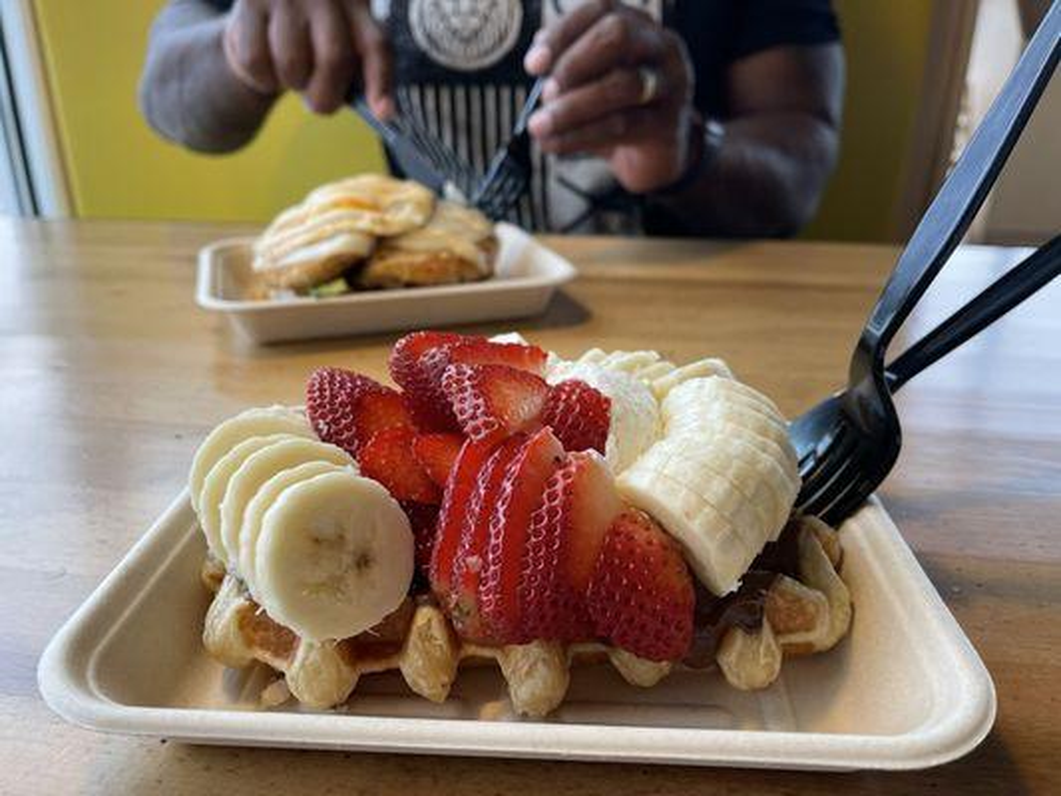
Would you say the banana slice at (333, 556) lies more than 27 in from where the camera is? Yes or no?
no
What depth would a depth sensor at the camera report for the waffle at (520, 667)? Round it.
13 in
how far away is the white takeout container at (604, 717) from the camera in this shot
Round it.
13 in
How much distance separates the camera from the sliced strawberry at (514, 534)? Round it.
12 in
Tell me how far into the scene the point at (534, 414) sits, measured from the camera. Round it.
14 in
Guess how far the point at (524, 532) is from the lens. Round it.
13 in
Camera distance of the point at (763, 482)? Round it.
13 in
